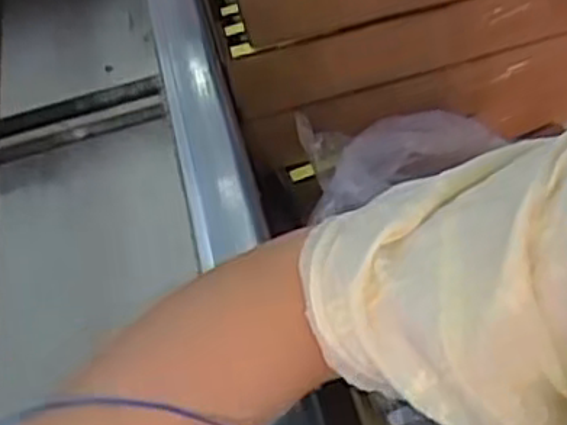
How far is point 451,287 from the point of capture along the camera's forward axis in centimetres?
34.7

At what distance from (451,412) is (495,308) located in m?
0.07

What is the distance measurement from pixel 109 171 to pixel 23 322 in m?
0.16

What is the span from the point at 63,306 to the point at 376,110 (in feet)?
1.15

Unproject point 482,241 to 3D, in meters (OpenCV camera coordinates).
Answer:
(0.082, 0.012, 0.352)

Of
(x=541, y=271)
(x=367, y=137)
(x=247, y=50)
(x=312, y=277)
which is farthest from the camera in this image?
(x=247, y=50)

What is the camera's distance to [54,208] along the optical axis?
85.2cm

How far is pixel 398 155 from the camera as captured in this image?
758 millimetres

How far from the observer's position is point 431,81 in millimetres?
863

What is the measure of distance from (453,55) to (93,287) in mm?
410

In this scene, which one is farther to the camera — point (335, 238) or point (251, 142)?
point (251, 142)

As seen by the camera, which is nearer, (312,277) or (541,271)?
(541,271)

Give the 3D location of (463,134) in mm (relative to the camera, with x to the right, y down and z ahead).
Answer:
(162, -71, 772)

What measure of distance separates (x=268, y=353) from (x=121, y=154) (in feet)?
1.54

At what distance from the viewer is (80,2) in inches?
49.15

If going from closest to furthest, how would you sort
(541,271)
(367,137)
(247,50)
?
(541,271) < (367,137) < (247,50)

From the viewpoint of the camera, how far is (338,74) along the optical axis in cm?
84.0

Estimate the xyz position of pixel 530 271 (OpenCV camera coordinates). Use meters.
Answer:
(0.092, 0.022, 0.318)

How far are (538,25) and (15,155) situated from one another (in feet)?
1.72

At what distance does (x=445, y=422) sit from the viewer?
1.248 feet

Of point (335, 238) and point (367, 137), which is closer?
point (335, 238)

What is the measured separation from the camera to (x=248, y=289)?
0.43 meters

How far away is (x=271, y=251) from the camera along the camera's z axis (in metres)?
0.45
